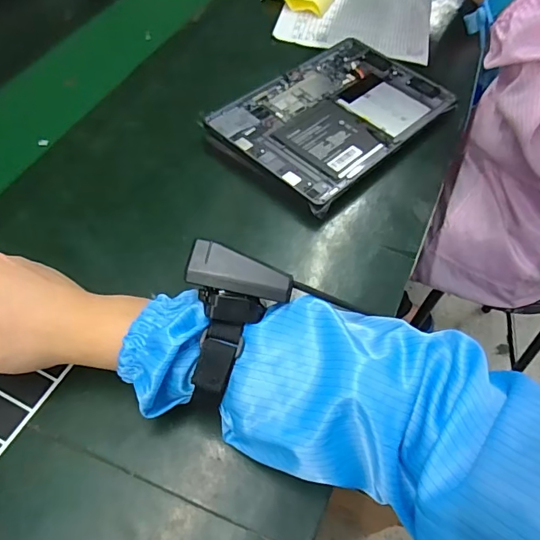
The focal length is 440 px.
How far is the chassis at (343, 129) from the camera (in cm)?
49.5
